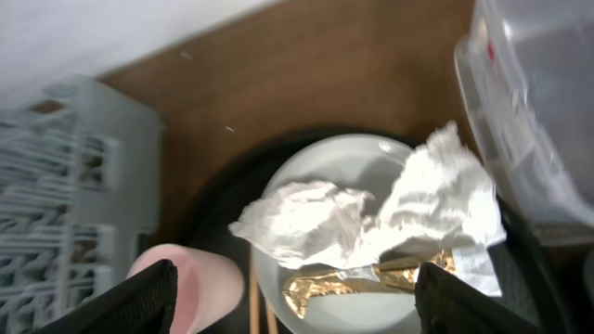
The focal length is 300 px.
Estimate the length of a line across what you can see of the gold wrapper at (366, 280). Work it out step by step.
Physical span ≈ 14.2 cm
Endpoints: (285, 298), (453, 261)
Apparent span = sqrt((453 - 285)^2 + (298 - 261)^2) = 172 px
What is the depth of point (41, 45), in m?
0.411
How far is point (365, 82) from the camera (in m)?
0.320
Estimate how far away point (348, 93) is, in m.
0.322
